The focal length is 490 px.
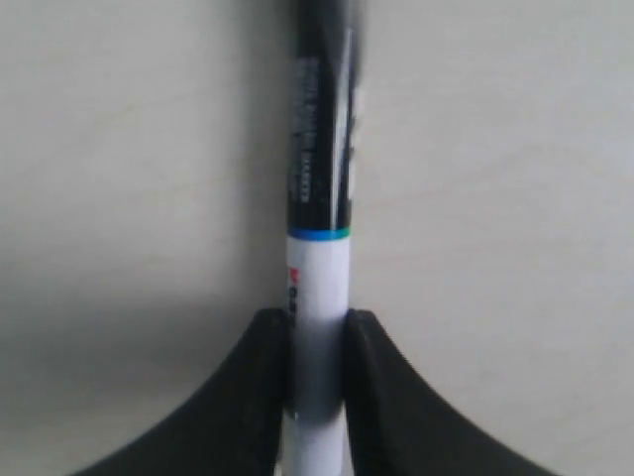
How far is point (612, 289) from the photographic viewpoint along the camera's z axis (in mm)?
124

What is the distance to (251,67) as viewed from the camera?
11.4cm

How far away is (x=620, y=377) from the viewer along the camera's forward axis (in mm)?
129

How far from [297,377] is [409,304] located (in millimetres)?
35

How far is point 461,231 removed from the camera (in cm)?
12.2

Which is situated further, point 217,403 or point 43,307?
point 43,307

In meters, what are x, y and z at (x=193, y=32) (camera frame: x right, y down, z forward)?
(-0.028, -0.042, 0.112)

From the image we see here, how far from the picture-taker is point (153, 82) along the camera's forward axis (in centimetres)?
11.5

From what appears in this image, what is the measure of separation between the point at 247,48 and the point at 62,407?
4.20 inches

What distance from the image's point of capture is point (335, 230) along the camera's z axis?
0.346ft

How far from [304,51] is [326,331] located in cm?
6.0

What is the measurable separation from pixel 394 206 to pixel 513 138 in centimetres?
3.2

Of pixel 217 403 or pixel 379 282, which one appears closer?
pixel 217 403

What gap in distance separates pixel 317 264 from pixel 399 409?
0.124 ft

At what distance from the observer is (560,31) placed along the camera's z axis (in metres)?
0.111

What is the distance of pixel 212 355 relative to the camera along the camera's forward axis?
0.426ft

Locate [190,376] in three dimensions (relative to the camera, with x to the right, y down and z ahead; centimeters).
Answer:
(-3.3, 4.3, 13.1)

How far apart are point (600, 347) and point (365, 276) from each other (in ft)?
0.211

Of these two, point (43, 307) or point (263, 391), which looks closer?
point (263, 391)

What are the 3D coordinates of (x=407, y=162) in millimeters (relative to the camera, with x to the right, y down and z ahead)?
(22, -13, 118)

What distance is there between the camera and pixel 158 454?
0.202 ft
